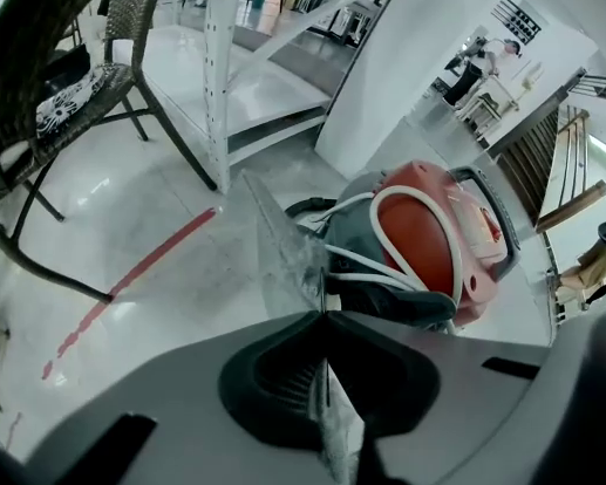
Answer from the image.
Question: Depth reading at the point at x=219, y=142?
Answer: 0.345 m

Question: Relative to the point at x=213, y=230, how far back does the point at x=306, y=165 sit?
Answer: 0.196 m

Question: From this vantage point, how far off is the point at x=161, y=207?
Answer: 0.434 m

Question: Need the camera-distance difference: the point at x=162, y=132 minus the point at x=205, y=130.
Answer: 0.142 m

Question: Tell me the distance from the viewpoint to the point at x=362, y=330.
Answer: 0.077 m

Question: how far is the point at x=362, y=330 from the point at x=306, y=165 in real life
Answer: 0.673 m

